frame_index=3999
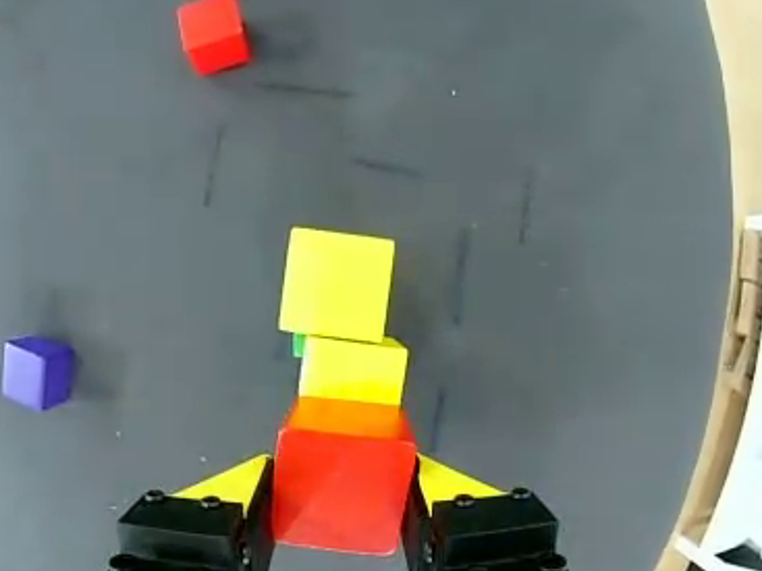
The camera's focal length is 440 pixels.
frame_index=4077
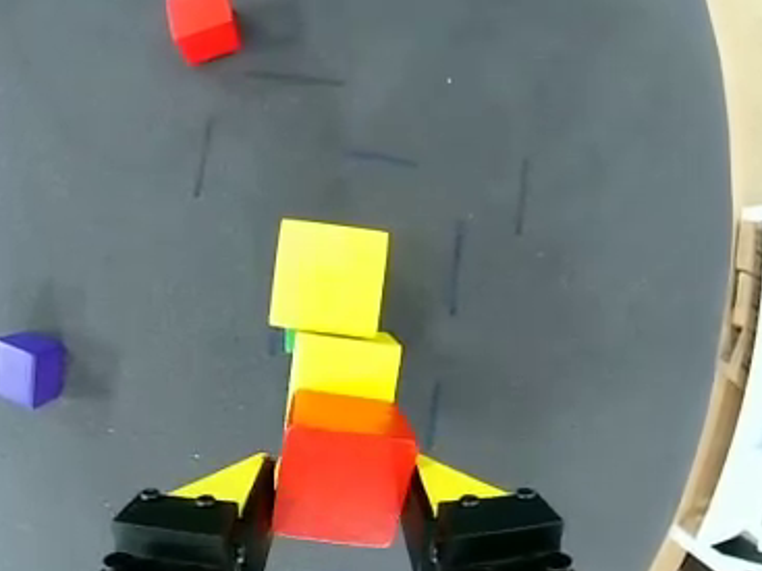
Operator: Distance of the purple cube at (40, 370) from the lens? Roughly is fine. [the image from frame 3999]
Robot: 174 millimetres.
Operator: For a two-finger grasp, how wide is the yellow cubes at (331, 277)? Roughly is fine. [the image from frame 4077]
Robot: 30 millimetres.
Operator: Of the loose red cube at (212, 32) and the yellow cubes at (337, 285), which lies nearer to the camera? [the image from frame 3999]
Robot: The yellow cubes.
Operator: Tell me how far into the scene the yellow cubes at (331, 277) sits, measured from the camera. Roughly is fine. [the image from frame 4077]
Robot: 119 millimetres.
